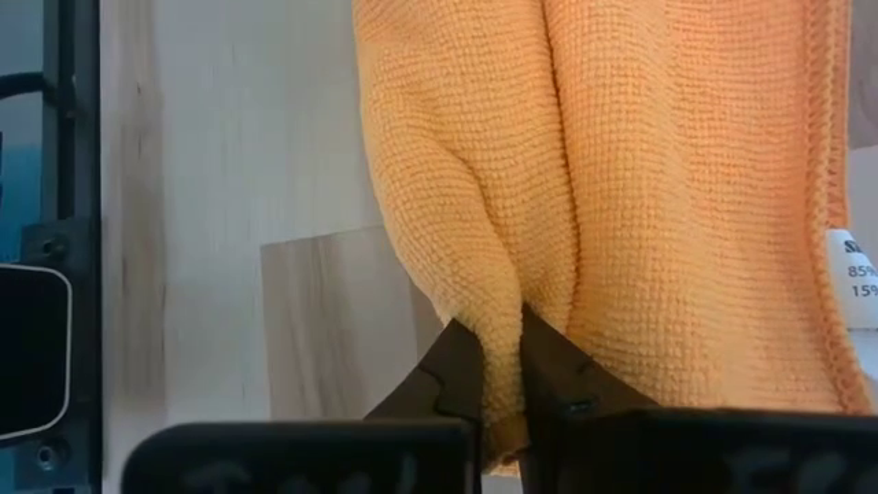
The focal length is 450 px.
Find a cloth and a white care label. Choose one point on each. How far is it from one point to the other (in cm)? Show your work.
Cloth: at (605, 135), depth ≈ 9.3 cm
White care label: at (848, 288), depth ≈ 9.3 cm
Offset across the image ≈ 6.1 cm
Depth offset = 9.3 − 9.3 = 0.0 cm
Distance = √(offset across the image² + depth offset²) = √(6.1² + 0.0²) = 6.1 cm
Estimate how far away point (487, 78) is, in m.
0.094
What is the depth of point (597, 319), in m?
0.093
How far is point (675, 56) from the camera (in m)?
0.098
